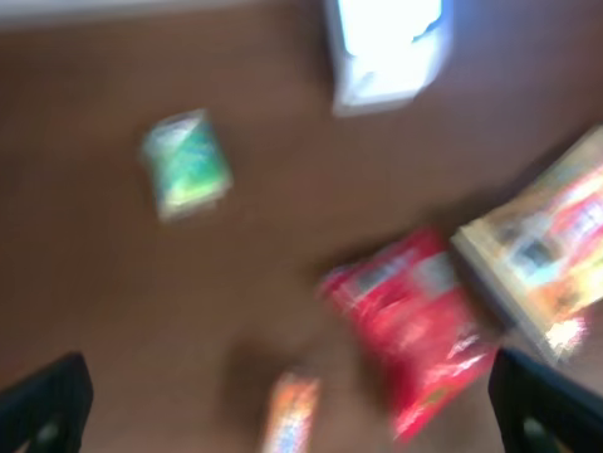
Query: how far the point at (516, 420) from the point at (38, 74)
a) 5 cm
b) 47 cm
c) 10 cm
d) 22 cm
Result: b
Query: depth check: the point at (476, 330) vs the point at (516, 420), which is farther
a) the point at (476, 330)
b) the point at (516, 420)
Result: a
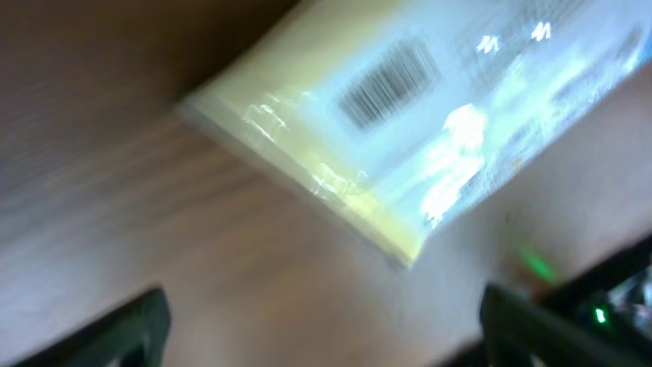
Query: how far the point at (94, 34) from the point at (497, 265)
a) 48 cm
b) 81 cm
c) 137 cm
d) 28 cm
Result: d
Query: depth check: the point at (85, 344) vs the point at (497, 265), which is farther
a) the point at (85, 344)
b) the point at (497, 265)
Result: b
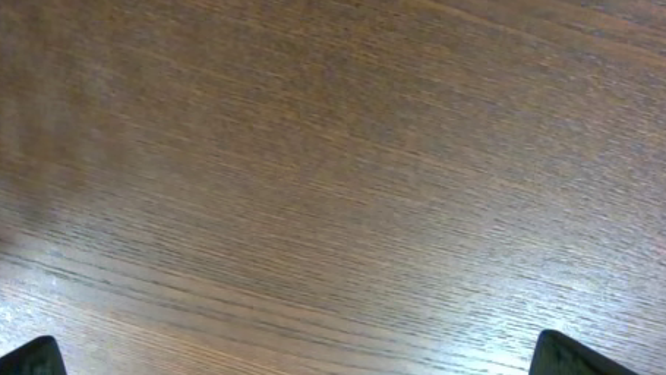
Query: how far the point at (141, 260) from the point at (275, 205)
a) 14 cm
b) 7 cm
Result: b
